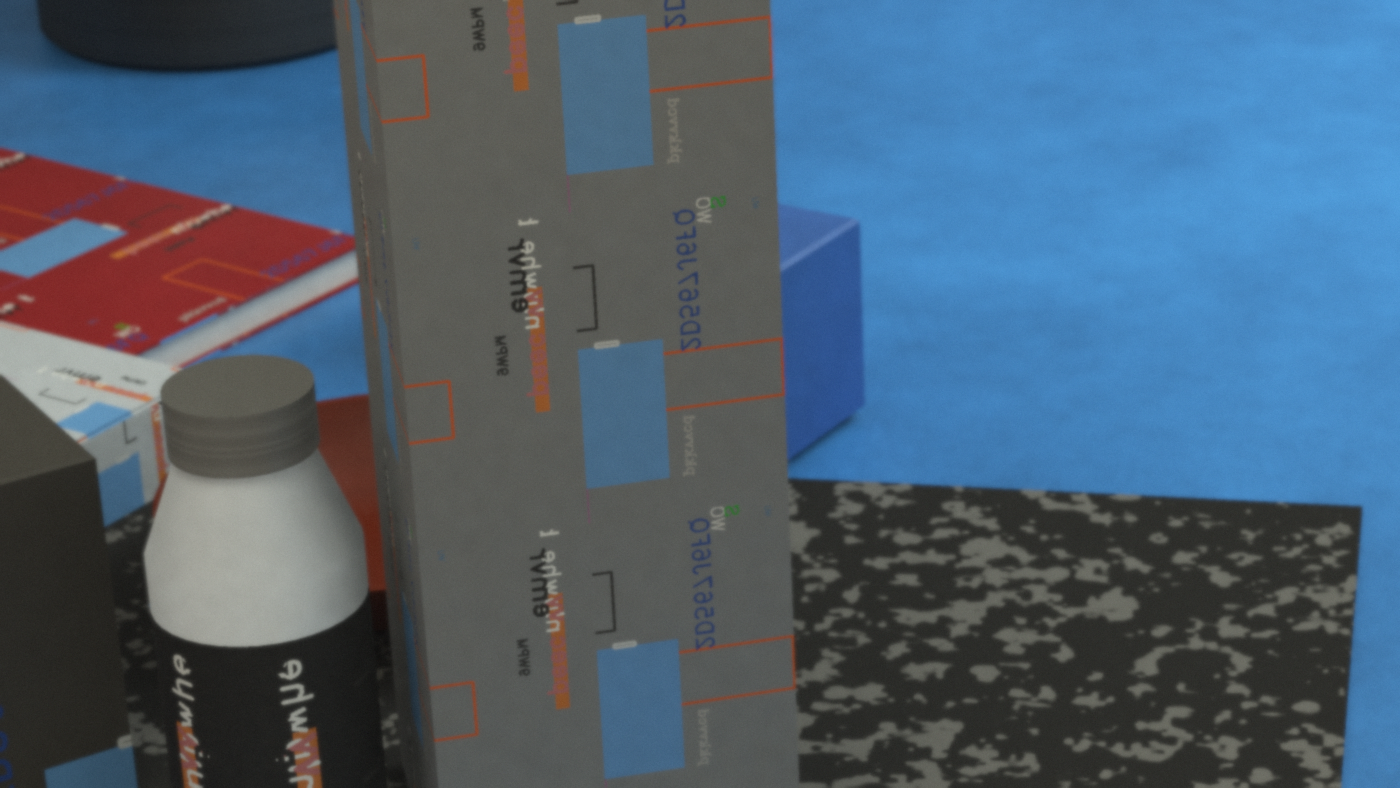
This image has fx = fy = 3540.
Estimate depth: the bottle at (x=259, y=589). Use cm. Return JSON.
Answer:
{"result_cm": 68.6}
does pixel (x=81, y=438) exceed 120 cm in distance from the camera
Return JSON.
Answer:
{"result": false}
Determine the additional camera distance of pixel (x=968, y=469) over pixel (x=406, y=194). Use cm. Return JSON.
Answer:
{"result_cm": 25.7}
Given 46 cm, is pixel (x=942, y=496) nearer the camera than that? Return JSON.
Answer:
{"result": false}
